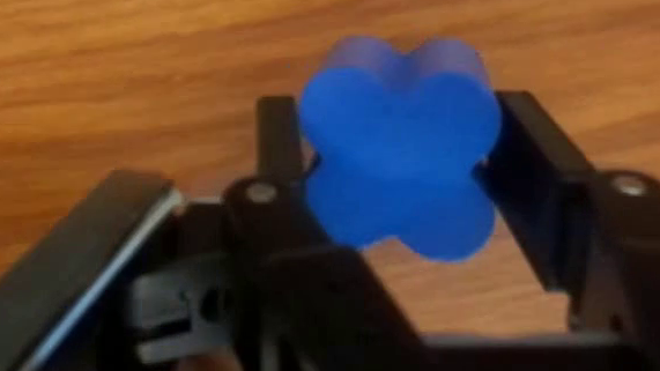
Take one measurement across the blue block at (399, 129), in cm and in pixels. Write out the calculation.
Real size ~ 4.0 cm
Opposite edges: (397, 238), (402, 52)
Size in the image = sqrt((402 - 397)**2 + (238 - 52)**2) = 186 px
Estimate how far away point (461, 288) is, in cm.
27.3
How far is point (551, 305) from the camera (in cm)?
27.4
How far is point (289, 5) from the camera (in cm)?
25.1
